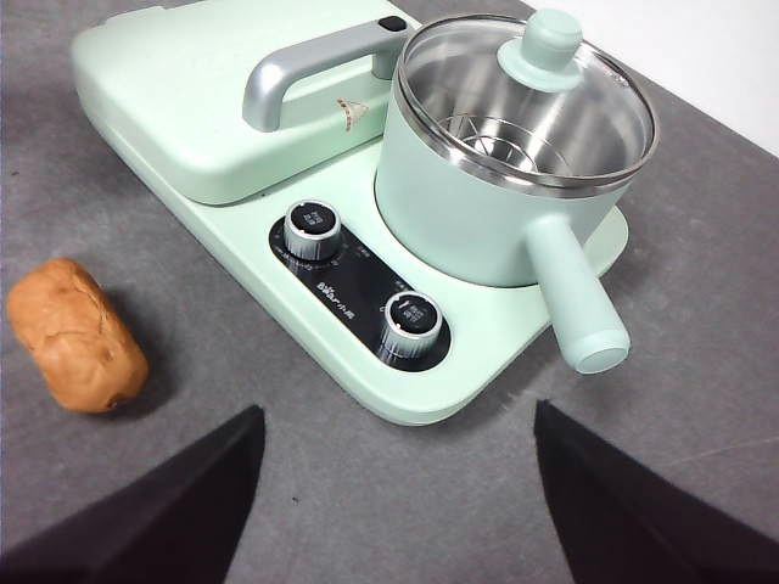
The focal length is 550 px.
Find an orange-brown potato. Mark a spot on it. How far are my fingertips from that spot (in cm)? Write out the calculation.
Where the fingertips would meet: pixel (403, 422), depth: about 12.3 cm
Orange-brown potato: pixel (77, 335), depth: about 28.6 cm
Ahead = object depth - fingertip depth = 28.6 - 12.3 = 16.3 cm
Right of the fingertips: about -16.8 cm
Down from the fingertips: about -0.6 cm
Straight-line distance = sqrt(ahead^2 + right^2 + down^2) = sqrt(16.3^2 + (-16.8)^2 + (-0.6)^2) = 23.4 cm
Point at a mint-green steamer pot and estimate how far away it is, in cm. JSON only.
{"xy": [486, 211], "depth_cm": 29.8}
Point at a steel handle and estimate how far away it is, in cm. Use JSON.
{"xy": [314, 67], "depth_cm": 33.8}
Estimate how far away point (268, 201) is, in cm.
35.2
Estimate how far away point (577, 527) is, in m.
0.100
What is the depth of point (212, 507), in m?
0.095
